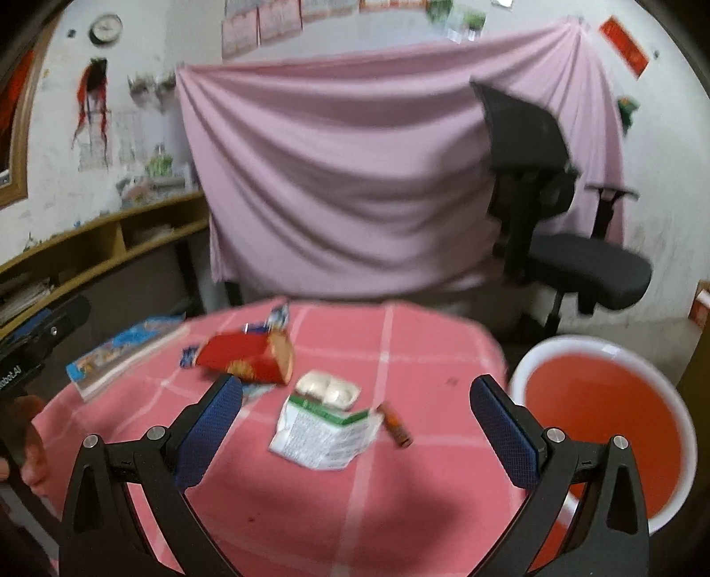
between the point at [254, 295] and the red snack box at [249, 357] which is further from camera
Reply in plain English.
The point at [254, 295] is more distant.
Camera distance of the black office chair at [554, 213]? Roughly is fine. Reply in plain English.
It's roughly 74 cm from the lens.
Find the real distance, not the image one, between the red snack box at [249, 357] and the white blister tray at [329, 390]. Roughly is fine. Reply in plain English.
That's roughly 7 cm.
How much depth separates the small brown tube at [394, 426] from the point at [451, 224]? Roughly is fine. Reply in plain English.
Close to 73 cm.
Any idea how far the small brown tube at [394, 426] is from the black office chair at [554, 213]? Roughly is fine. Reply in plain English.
~98 cm
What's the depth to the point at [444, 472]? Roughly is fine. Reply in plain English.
I'd estimate 14 cm.
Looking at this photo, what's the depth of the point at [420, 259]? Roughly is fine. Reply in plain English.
97 cm.
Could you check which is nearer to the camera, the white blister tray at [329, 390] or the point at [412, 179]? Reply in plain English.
The white blister tray at [329, 390].
